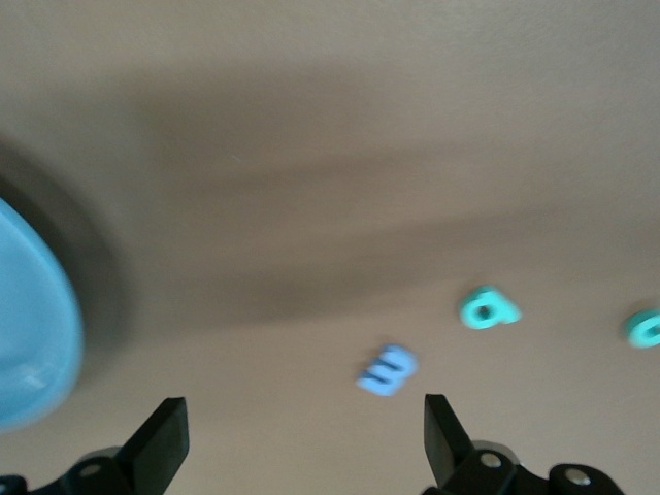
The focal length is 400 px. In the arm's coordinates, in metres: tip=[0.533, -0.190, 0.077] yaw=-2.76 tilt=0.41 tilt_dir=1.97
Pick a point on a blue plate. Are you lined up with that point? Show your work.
Blue plate: at (39, 311)
Spot straight below the gripper: (313, 287)
Offset right in the picture ≈ -0.161 m
Offset up in the picture ≈ -0.007 m
Picture right, in the arm's axes = (cos(yaw), sin(yaw)) = (cos(-2.76), sin(-2.76)) = (-0.928, -0.372)
Picture up, in the arm's axes = (-sin(yaw), cos(yaw)) = (0.372, -0.928)
Move = offset right · picture right + offset up · picture up = -0.161 · (-0.928, -0.372) + (-0.007) · (0.372, -0.928) = (0.147, 0.066) m
New position = tip + move = (0.533, -0.190) + (0.147, 0.066) = (0.680, -0.124) m
Length of the move = √(0.147² + 0.066²) = 0.161 m
Lined up (within 0.02 m)? 0.161 ≥ 0.02, so no
